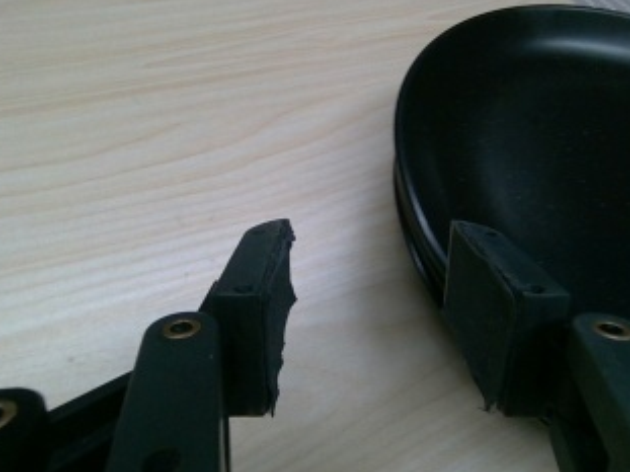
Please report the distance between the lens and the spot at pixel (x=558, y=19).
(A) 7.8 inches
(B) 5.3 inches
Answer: (A) 7.8 inches
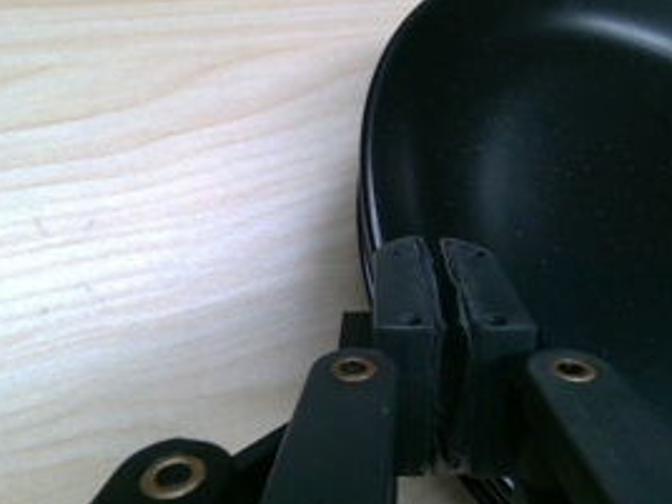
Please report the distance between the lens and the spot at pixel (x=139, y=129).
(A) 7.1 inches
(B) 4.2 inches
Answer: (A) 7.1 inches
